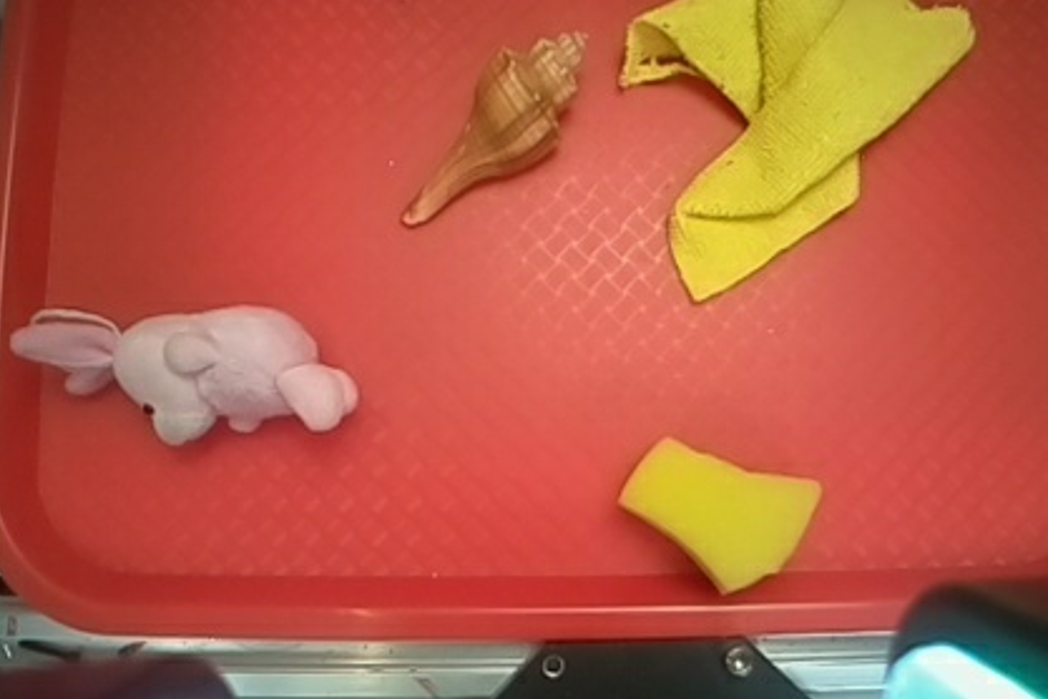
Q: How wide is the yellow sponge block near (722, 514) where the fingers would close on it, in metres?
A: 0.033 metres
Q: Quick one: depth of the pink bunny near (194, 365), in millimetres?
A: 246 millimetres
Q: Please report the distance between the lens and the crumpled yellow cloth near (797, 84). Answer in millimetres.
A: 275 millimetres
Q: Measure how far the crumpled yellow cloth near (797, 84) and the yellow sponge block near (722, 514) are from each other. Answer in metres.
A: 0.144 metres
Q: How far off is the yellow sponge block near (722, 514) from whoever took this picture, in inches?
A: 10.1 inches
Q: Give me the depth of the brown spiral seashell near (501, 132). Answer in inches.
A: 10.7 inches
